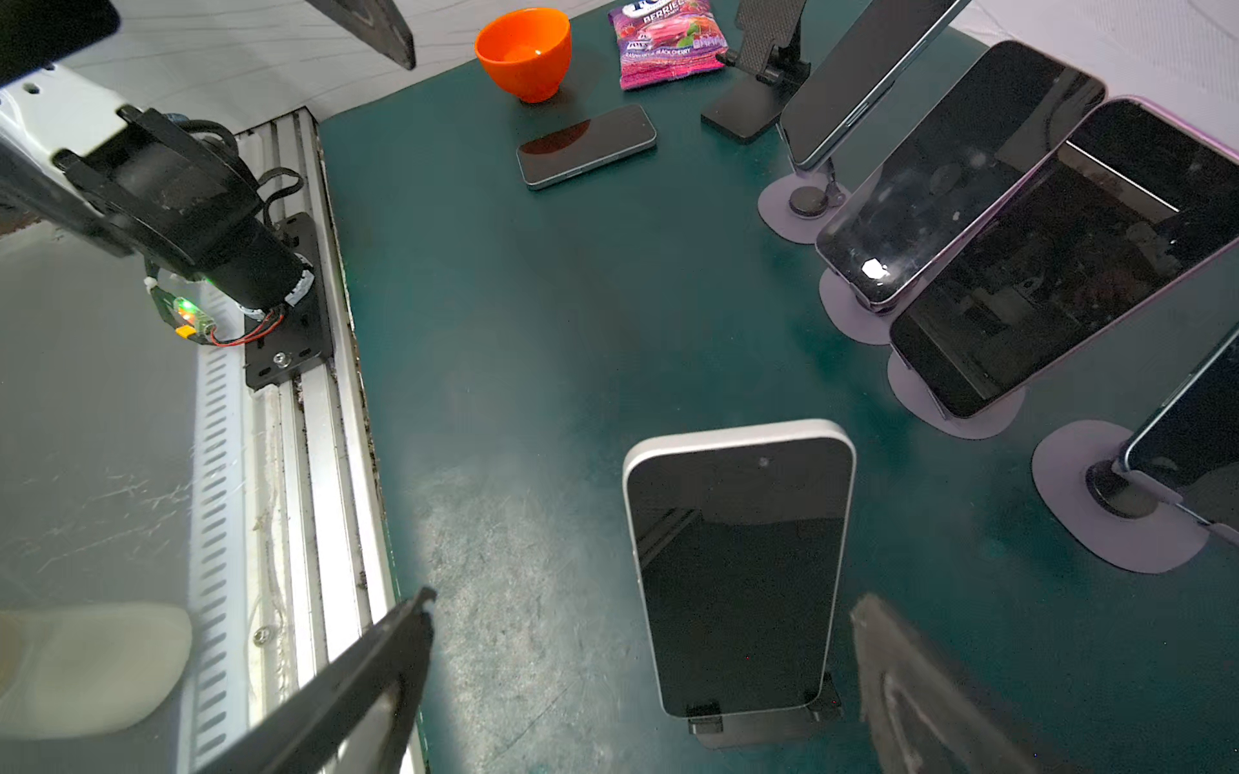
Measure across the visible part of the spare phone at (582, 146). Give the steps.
Real size ~ 14.9 cm
Opposite edges: (520, 170), (651, 122)
Apparent size = sqrt((651 - 520)**2 + (170 - 122)**2) = 140 px
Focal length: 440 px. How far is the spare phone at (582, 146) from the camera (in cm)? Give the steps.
Distance from the camera = focal length * real size / apparent size = 440 * 14.9 / 140 = 46.8 cm
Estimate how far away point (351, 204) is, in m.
0.48
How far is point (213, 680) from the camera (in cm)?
27.2
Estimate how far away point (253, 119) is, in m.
0.57
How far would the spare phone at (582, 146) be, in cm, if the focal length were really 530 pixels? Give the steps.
Distance from the camera = focal length * real size / apparent size = 530 * 14.9 / 140 = 56.4 cm
